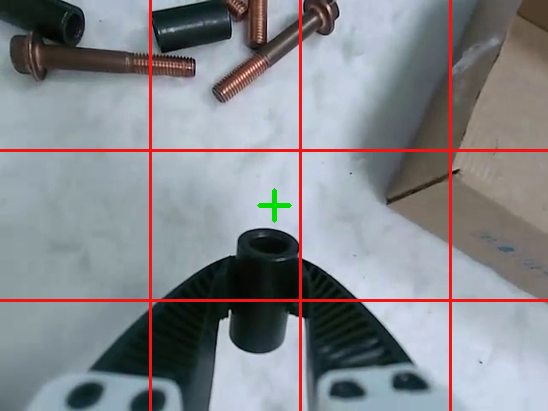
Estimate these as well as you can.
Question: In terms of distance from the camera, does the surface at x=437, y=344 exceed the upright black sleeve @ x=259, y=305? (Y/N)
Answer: Y

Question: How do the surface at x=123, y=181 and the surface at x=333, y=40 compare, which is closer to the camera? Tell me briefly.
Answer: Looks like the surface at x=123, y=181.

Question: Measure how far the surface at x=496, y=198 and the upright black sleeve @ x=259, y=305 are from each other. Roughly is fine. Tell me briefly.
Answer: Best guess: 9 cm.

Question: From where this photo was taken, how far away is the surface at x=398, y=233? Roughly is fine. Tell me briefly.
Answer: Maybe 18 cm.

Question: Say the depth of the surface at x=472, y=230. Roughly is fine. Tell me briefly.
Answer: 16 cm or so.

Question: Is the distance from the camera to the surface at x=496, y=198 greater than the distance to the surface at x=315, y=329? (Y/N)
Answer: Y

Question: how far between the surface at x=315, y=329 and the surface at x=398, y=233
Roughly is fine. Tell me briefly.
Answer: 10 cm

